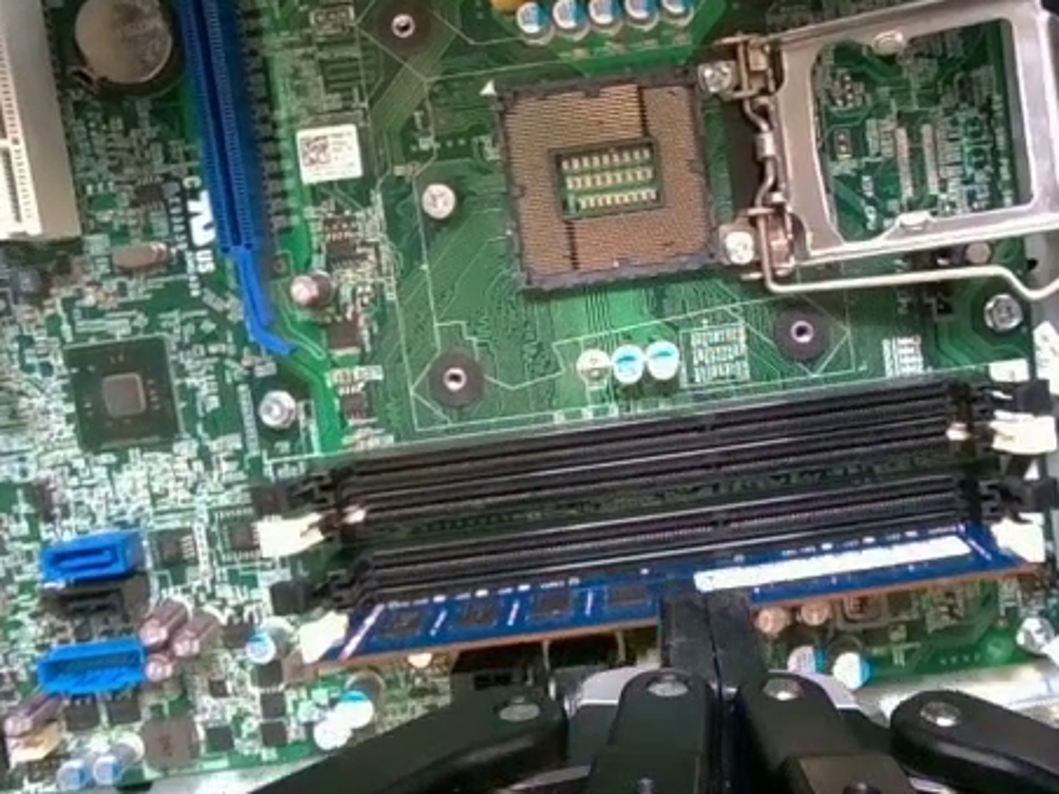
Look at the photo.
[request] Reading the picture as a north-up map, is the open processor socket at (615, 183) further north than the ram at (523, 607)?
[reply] yes
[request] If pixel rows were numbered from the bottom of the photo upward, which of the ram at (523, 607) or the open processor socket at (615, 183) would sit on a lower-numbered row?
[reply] the ram
